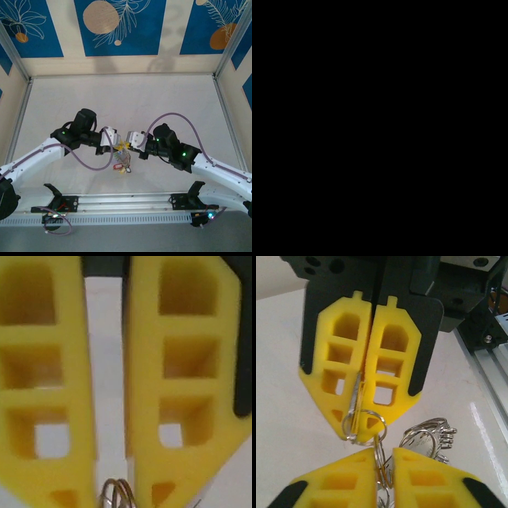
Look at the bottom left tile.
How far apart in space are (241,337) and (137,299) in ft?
0.068

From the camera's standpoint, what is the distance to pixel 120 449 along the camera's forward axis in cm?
34.3

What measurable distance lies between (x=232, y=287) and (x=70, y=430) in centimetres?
4.0

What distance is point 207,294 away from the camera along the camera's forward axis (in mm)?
84

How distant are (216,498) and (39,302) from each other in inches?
10.80

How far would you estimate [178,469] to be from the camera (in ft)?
0.275

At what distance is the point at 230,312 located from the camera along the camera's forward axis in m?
0.081

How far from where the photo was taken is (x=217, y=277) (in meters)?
0.080

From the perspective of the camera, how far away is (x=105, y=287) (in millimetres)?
478

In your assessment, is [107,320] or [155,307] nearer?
[155,307]

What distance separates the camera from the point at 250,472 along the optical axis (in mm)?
348

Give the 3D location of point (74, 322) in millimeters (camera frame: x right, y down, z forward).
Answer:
(-9, -10, 79)

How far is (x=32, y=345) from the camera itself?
79 mm

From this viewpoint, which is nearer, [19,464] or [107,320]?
[19,464]

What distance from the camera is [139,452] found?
8.3 centimetres

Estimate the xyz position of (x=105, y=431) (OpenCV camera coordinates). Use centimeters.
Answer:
(-1.6, 4.0, 35.2)

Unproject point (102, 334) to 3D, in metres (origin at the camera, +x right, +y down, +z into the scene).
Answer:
(-0.021, -0.044, 0.428)

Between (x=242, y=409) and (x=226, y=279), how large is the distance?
0.081 feet

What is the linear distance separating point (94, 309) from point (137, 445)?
1.244 feet

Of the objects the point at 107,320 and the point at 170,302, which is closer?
the point at 170,302
